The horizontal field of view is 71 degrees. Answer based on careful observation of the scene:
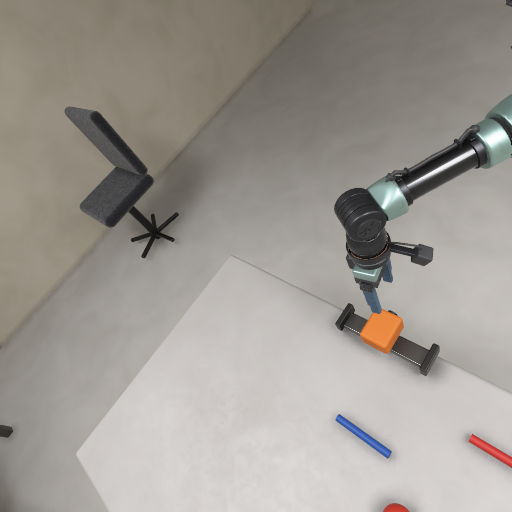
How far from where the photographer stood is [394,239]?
1944 mm

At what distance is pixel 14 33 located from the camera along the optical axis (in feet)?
7.443

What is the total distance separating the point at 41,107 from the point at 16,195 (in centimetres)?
65.1

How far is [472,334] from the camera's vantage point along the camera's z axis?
153.3 centimetres

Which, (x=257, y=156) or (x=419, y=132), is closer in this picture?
(x=419, y=132)

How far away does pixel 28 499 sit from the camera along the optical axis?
6.474ft

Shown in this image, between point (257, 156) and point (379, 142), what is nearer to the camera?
point (379, 142)

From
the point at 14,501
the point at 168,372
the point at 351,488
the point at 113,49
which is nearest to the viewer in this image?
the point at 351,488

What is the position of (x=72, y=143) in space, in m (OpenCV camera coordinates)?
(-1.403, -0.860, 2.719)

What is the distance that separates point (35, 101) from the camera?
2466 millimetres

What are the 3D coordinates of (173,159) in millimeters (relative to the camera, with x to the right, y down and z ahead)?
(-786, -919, 3386)

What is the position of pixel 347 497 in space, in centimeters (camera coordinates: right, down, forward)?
(19.3, 51.0, 75.1)

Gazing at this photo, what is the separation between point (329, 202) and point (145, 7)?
213.0cm

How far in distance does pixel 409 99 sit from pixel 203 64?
1868 millimetres

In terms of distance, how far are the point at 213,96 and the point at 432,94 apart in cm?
197.5

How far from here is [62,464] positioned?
2009 millimetres

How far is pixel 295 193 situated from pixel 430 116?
1.009 metres

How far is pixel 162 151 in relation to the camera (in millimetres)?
3278

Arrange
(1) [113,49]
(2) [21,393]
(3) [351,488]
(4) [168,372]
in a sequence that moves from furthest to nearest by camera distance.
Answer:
1. (1) [113,49]
2. (2) [21,393]
3. (4) [168,372]
4. (3) [351,488]

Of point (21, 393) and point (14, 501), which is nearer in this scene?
point (14, 501)

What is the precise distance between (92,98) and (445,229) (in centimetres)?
262.2

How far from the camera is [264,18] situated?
3.593 metres

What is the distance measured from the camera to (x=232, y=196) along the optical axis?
2717 mm
